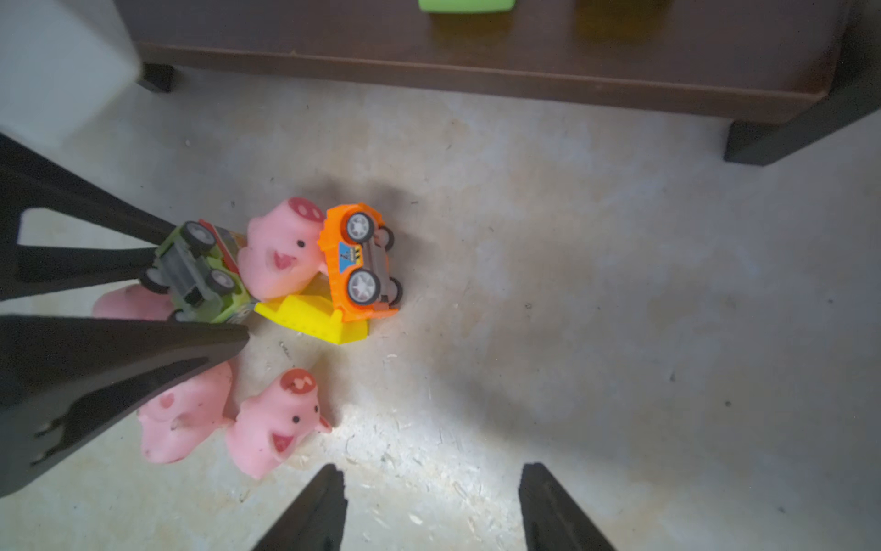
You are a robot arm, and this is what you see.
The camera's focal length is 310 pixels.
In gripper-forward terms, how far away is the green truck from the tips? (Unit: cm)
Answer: Around 5.4 cm
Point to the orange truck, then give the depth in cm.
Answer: [363, 260], 11.7 cm
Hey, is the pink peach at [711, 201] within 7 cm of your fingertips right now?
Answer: Pink peach not found
